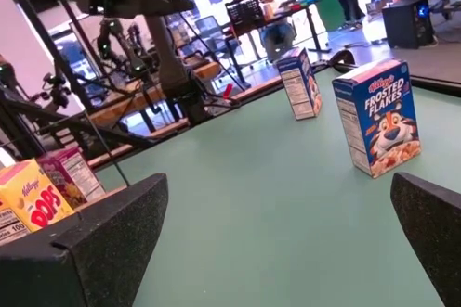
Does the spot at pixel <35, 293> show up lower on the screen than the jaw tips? Yes.
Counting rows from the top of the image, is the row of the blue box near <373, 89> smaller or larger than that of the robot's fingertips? Smaller.
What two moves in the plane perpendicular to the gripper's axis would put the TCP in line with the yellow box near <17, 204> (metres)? 0.241m left and 0.102m down.
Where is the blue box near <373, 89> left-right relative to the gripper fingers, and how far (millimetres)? 111mm right.
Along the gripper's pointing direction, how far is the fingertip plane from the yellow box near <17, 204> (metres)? 0.150m.
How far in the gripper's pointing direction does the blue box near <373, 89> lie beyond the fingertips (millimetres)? 231mm.
